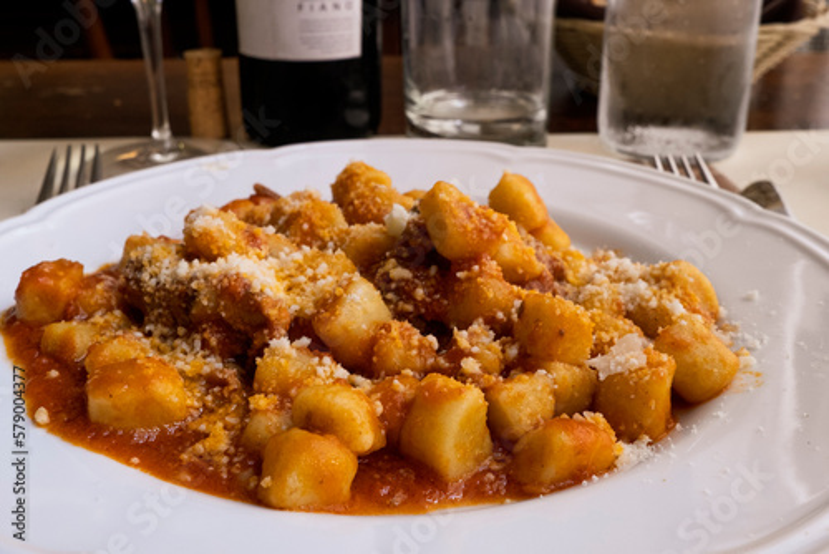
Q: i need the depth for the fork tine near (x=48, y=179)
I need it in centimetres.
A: Roughly 75.9cm.
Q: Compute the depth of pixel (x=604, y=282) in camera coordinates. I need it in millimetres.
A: About 613mm.
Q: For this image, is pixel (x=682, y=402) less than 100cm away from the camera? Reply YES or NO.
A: YES
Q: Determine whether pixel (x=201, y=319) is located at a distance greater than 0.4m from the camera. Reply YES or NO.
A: YES
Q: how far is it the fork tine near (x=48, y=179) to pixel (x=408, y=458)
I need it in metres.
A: I get 0.316m.
